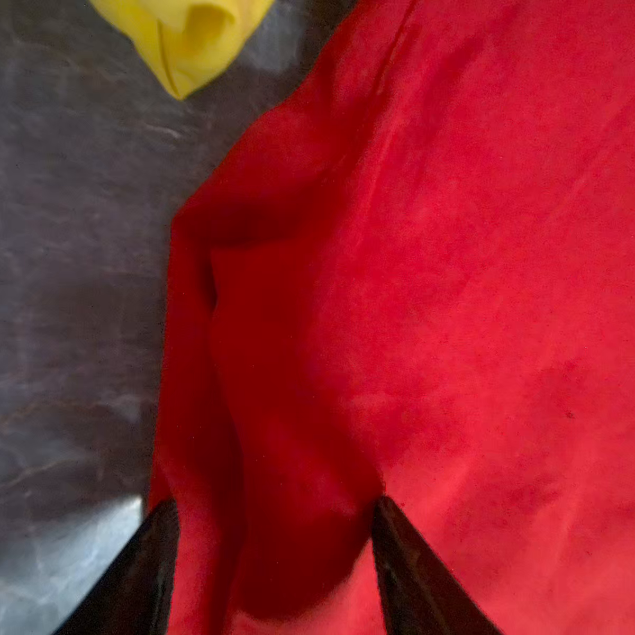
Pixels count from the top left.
the depth at the yellow fabric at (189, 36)? Reply in plain English.
The camera is separated from the yellow fabric by 0.066 meters.
For alignment with the yellow fabric, what lateral step should the arm take? Reply in plain English.
Taken left-right from the claw, the yellow fabric is located 0.015 meters to the left.
In this camera frame, is the yellow fabric above or below where the gripper is pointing, i.e. should it move up or down? Reply in plain English.
For pointing at the yellow fabric, the required shift in the wrist image is up.
